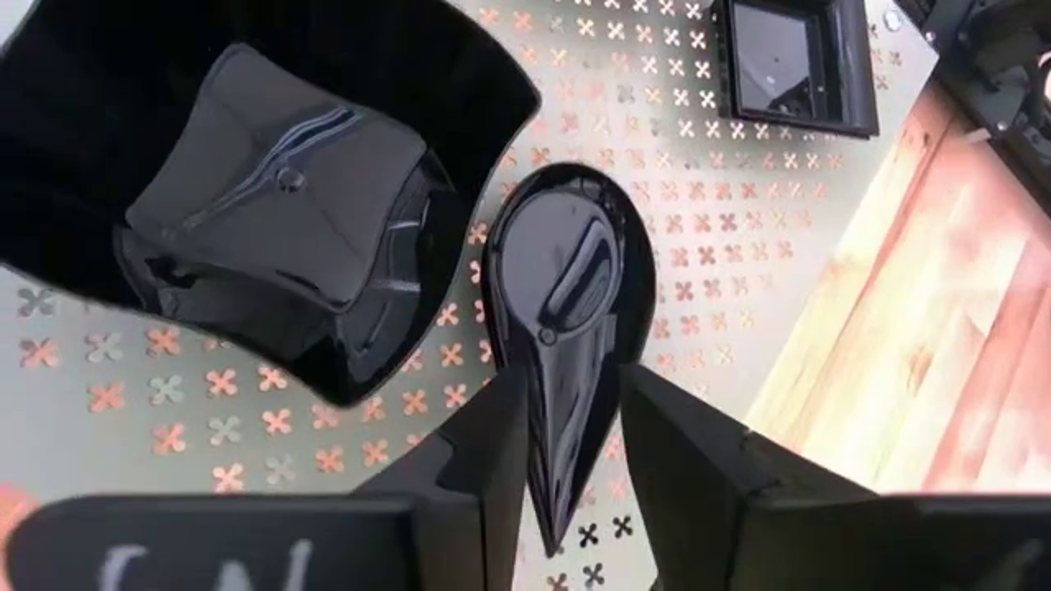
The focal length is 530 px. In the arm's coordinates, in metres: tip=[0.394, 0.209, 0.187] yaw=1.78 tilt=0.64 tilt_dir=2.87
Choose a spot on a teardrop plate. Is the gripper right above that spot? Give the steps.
Teardrop plate: at (567, 304)
Spot straight below the gripper: (541, 396)
Offset right in the picture ≈ 0.007 m
Offset up in the picture ≈ 0.024 m
Picture right, in the arm's axes = (cos(yaw), sin(yaw)) = (cos(1.78), sin(1.78)) = (-0.208, 0.978)
Picture up, in the arm's axes = (-sin(yaw), cos(yaw)) = (-0.978, -0.208)
Move = offset right * picture right + offset up * picture up = 0.007 * (-0.208, 0.978) + 0.024 * (-0.978, -0.208) = (-0.025, 0.002) m
Target = tip + move = (0.394, 0.209) + (-0.025, 0.002) = (0.369, 0.211) m
Distance to move = sqrt((-0.025)^2 + 0.002^2) = 0.025 m
Lined up (within 0.02 m)? 0.025 >= 0.02, so no
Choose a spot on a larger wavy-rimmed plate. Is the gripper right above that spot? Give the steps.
Larger wavy-rimmed plate: at (248, 183)
Spot straight below the gripper: (541, 396)
Offset right in the picture ≈ -0.070 m
Offset up in the picture ≈ 0.047 m
Picture right, in the arm's axes = (cos(yaw), sin(yaw)) = (cos(1.78), sin(1.78)) = (-0.208, 0.978)
Picture up, in the arm's axes = (-sin(yaw), cos(yaw)) = (-0.978, -0.208)
Move = offset right * picture right + offset up * picture up = -0.070 * (-0.208, 0.978) + 0.047 * (-0.978, -0.208) = (-0.031, -0.078) m
Target = tip + move = (0.394, 0.209) + (-0.031, -0.078) = (0.363, 0.131) m
Distance to move = sqrt((-0.031)^2 + (-0.078)^2) = 0.084 m
Lined up (within 0.02 m)? 0.084 >= 0.02, so no
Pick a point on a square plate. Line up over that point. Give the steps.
Square plate: at (800, 58)
Spot straight below the gripper: (541, 396)
Offset right in the picture ≈ 0.099 m
Offset up in the picture ≈ 0.119 m
Picture right, in the arm's axes = (cos(yaw), sin(yaw)) = (cos(1.78), sin(1.78)) = (-0.208, 0.978)
Picture up, in the arm's axes = (-sin(yaw), cos(yaw)) = (-0.978, -0.208)
Move = offset right * picture right + offset up * picture up = 0.099 * (-0.208, 0.978) + 0.119 * (-0.978, -0.208) = (-0.137, 0.072) m
Target = tip + move = (0.394, 0.209) + (-0.137, 0.072) = (0.257, 0.281) m
Distance to move = sqrt((-0.137)^2 + 0.072^2) = 0.155 m
Lined up before moving (within 0.02 m)? 0.155 >= 0.02, so no
